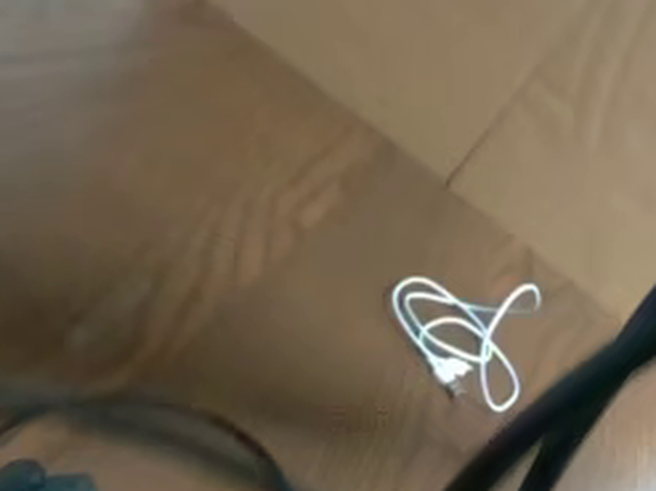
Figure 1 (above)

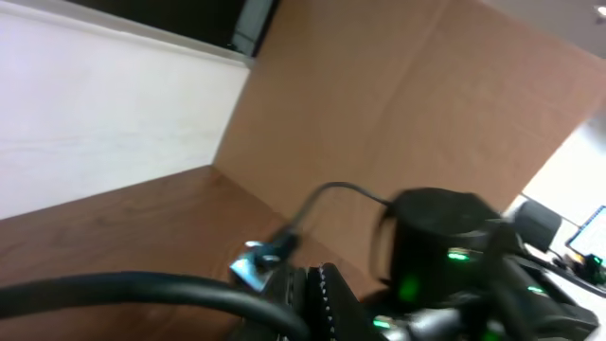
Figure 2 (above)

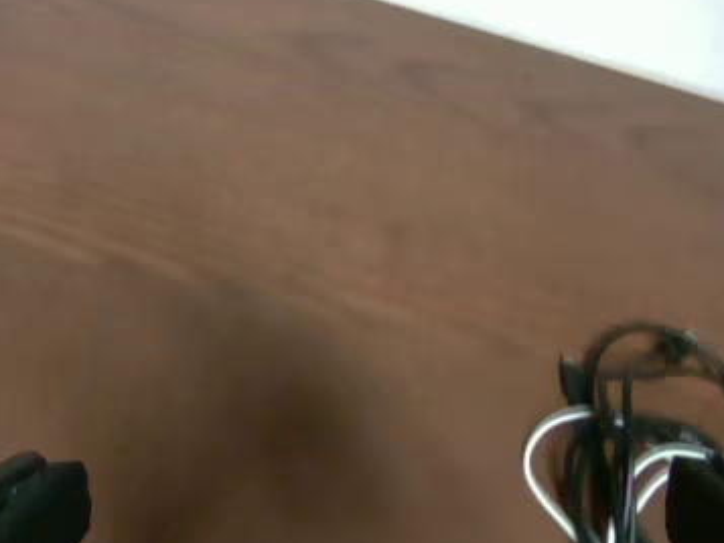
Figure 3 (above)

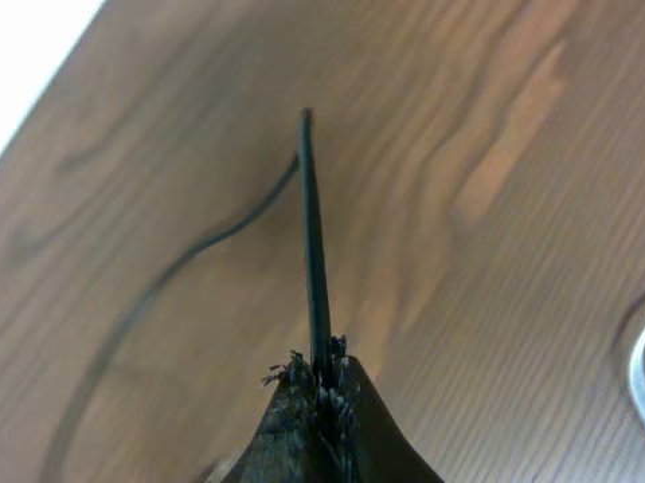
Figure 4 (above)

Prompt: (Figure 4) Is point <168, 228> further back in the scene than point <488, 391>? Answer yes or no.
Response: Yes

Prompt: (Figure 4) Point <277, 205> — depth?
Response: Roughly 27.4 centimeters

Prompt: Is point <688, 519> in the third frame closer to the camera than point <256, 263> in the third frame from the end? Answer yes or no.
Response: Yes

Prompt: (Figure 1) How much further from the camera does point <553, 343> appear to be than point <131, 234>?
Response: Roughly 20.2 centimeters

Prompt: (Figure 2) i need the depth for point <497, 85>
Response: Roughly 72.5 centimeters

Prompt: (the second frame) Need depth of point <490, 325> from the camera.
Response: Roughly 20.1 centimeters

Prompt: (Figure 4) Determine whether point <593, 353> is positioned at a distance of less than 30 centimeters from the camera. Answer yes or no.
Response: Yes

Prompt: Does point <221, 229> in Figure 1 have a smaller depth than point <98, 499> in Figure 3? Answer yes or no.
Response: No

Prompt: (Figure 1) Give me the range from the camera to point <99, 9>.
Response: Roughly 83.1 centimeters

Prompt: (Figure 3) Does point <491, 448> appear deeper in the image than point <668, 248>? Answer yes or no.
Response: No

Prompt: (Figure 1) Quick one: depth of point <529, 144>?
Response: Roughly 90.9 centimeters

